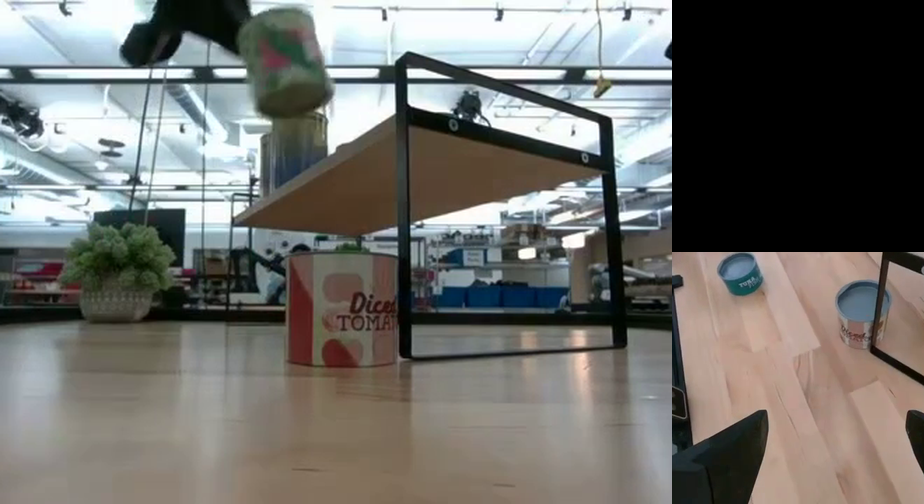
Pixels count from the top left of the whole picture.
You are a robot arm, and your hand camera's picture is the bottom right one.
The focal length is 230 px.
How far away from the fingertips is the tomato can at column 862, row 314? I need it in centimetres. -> 17.9
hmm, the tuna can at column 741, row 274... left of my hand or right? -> left
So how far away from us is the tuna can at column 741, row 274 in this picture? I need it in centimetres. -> 35.3
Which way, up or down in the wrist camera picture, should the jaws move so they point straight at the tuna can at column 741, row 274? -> up
